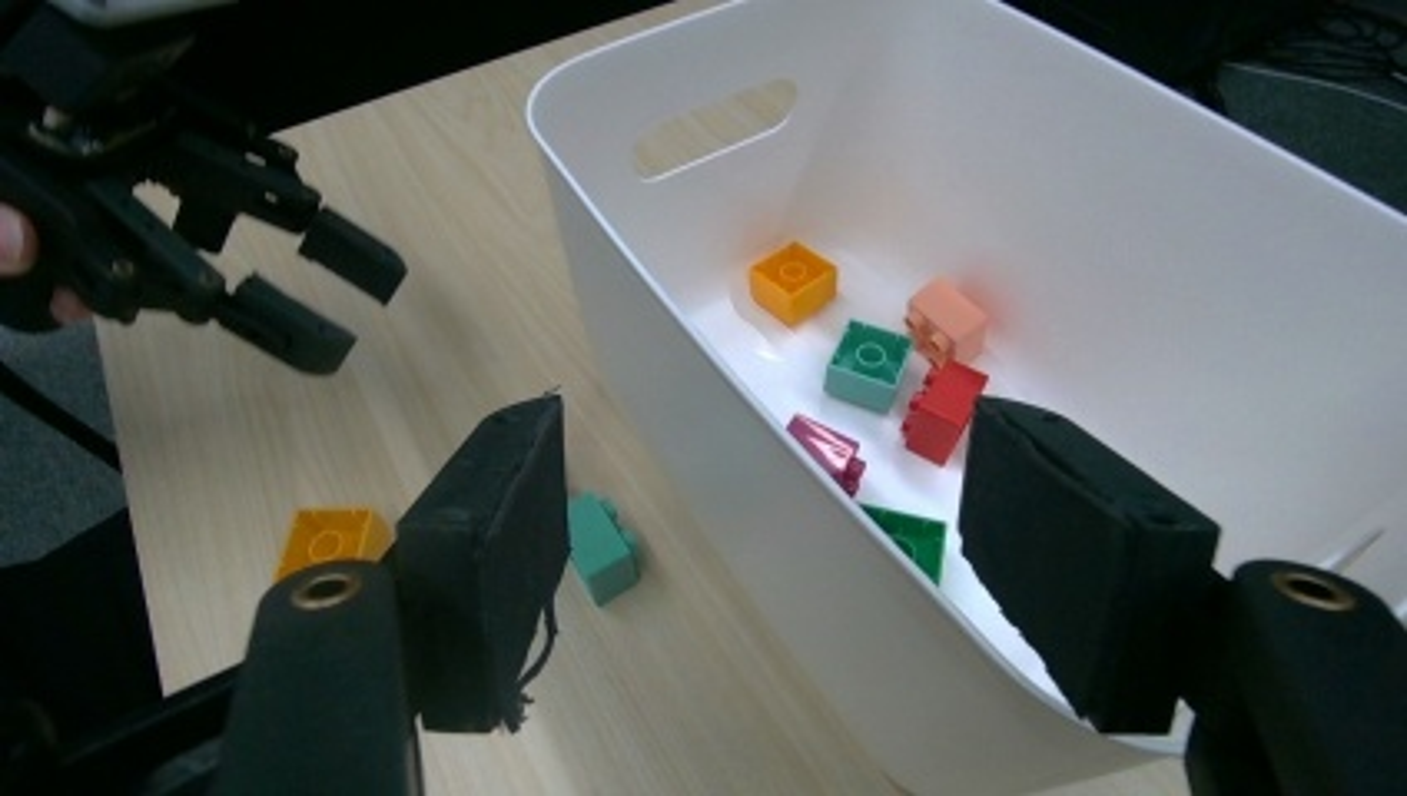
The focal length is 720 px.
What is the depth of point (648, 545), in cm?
30.1
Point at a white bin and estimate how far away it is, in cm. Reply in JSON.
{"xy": [1066, 200], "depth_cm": 27.7}
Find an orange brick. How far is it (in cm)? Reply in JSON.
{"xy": [791, 280], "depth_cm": 35.4}
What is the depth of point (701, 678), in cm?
27.0
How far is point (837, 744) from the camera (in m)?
0.255
